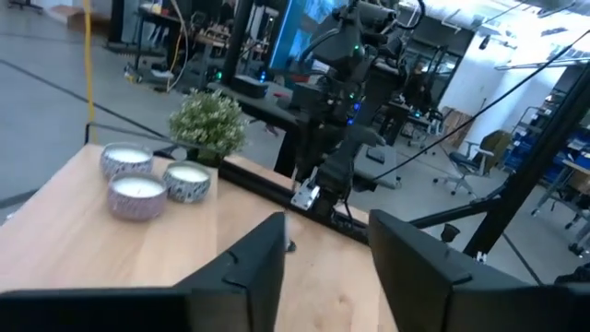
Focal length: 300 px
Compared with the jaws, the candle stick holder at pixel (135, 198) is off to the left.
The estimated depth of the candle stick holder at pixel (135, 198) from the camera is 31.6 cm.
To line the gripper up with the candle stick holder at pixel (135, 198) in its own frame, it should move 18.2 cm to the left and 8.2 cm down.
